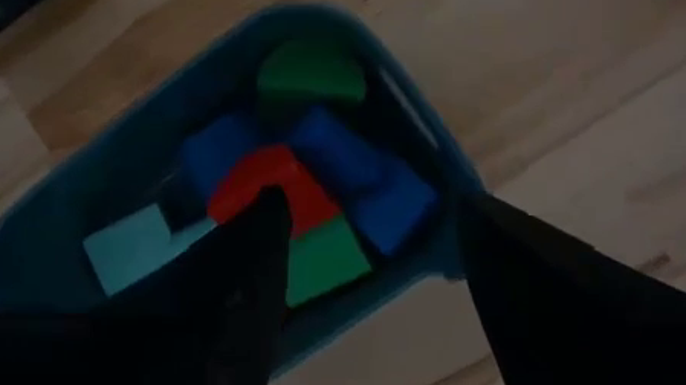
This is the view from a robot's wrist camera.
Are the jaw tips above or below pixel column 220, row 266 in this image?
Above

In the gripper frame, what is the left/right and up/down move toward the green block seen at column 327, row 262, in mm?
14 mm left / 54 mm down

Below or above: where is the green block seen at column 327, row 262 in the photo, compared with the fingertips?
Below

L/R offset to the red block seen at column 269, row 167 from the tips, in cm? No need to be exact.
3 cm left

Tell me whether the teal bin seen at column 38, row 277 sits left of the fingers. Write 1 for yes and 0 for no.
1

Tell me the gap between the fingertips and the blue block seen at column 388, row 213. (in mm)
Approx. 71 mm

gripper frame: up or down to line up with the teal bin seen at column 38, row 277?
Down

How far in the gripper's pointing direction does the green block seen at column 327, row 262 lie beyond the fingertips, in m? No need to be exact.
Approx. 0.06 m

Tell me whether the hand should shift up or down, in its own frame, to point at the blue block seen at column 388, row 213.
Down

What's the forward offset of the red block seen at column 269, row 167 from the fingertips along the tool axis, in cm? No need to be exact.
Approx. 6 cm

